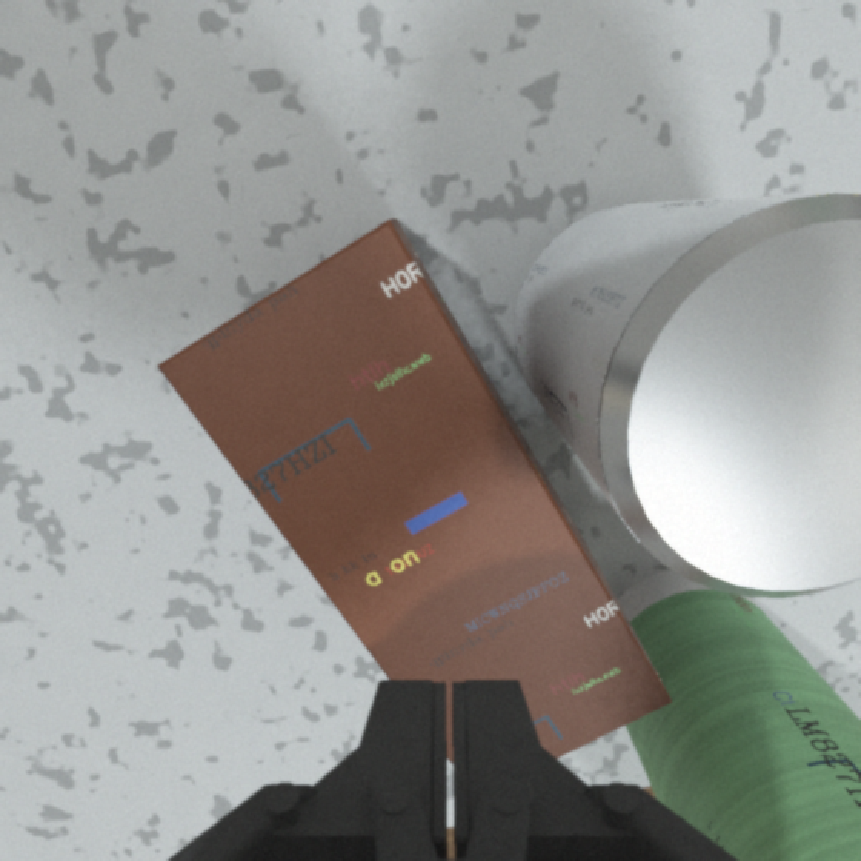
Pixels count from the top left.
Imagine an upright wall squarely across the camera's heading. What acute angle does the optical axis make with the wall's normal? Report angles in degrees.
Approximately 72°
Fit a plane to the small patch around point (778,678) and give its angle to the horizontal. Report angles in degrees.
Approximately 90°
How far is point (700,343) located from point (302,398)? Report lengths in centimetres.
Approximately 7.7 centimeters
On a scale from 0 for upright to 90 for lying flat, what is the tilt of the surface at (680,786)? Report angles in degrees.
Approximately 0°
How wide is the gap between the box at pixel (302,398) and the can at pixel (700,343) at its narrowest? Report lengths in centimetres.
Approximately 0.9 centimeters
